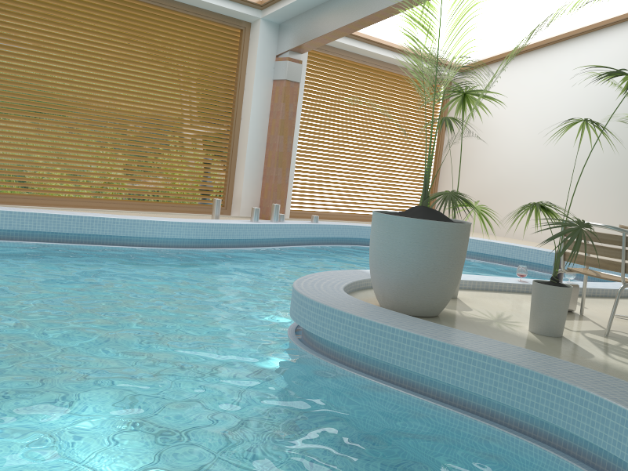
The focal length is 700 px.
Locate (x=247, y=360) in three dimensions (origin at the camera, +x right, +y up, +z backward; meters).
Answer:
(-0.39, -0.72, -4.02)

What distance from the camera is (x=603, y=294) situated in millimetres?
6582

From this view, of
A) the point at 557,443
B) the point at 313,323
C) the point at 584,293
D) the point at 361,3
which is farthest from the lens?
the point at 361,3

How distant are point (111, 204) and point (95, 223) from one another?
6.01 ft

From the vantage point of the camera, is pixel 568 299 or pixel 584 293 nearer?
pixel 568 299

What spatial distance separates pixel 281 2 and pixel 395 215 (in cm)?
672

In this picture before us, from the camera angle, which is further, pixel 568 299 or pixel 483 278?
pixel 483 278

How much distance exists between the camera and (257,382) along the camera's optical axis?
364 cm

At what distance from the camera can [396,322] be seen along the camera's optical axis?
154 inches

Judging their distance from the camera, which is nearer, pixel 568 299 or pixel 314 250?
pixel 568 299

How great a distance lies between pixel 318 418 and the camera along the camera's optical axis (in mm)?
3207

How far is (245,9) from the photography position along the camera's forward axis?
10.3 meters

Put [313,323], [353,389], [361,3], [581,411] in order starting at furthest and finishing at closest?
[361,3] > [313,323] > [353,389] > [581,411]

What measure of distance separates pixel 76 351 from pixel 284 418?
52.8 inches

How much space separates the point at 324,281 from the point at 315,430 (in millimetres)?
2048

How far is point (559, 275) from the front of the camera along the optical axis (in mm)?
6454

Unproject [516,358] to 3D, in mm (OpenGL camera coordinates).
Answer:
(981, -597, -3399)

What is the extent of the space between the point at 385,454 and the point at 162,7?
27.1 ft

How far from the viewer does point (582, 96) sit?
12441 mm

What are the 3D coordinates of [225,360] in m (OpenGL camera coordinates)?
(-0.51, -0.71, -3.96)

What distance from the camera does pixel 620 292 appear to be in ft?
15.3

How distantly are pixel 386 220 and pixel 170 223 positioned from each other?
14.1ft

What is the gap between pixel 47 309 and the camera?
182 inches
